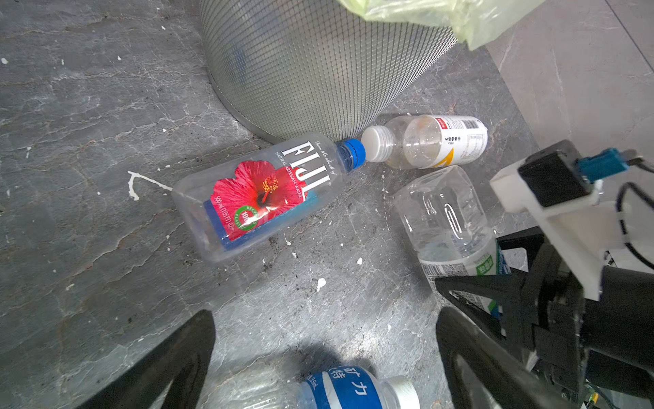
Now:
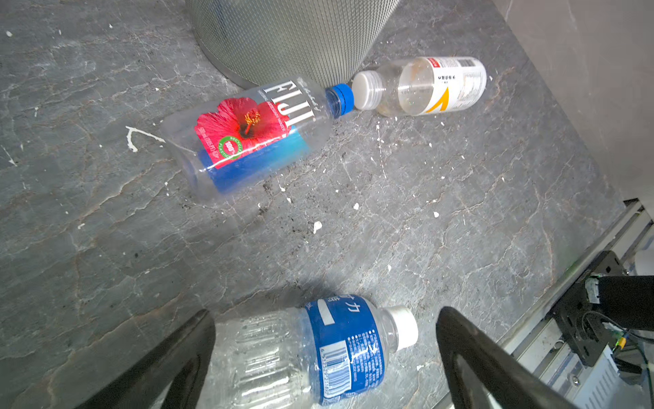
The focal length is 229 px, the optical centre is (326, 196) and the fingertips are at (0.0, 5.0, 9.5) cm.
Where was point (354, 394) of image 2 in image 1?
out of view
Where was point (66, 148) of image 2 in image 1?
[60, 195]
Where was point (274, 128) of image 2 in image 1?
[291, 195]
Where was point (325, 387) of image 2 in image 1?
out of view
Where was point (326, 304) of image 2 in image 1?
[332, 382]
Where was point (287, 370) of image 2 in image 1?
out of view
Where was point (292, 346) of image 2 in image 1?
out of view
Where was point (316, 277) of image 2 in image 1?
[318, 340]
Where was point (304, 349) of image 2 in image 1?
out of view
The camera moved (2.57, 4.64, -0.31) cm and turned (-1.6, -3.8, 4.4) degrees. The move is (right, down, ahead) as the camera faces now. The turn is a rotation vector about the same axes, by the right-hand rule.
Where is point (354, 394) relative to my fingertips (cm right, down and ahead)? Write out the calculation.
In image 1: out of view, so can't triangulate
Depth by eye ≈ 15.7 cm
Right of the camera ≈ 1.9 cm
Down from the camera ≈ 12.7 cm
From the fingertips = (right, down, depth) - fingertips = (1.9, 12.7, 15.7) - (0.0, 5.0, 9.5) = (1.9, 7.7, 6.2) cm
Would the fingertips close on that exact spot? no
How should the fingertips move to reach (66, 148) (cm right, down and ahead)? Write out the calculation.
In image 1: (60, 195)
Lens distortion: small
Corrected for the turn = (60, 195) rotated by (1.6, 3.8, -4.4) degrees = (94, 207)
Parallax in y = 207 - 148 = 59 px
Pixels from centre = 207 - 196 = 11 px
Depth = (focal length · move down - pixels from centre · move ahead) / parallax = (229 · 4.64 - 11 · (-0.31)) / 59 = (1062.56 - (-3.41)) / 59 = 1065.97 / 59 = 18.1 cm
Right of the camera ≈ -20.6 cm
Down from the camera ≈ -3.5 cm
From the fingertips = (right, down, depth) - fingertips = (-20.6, -3.5, 18.1) - (0.0, 5.0, 9.5) = (-20.6, -8.5, 8.6) cm
Would the fingertips close on that exact spot? no
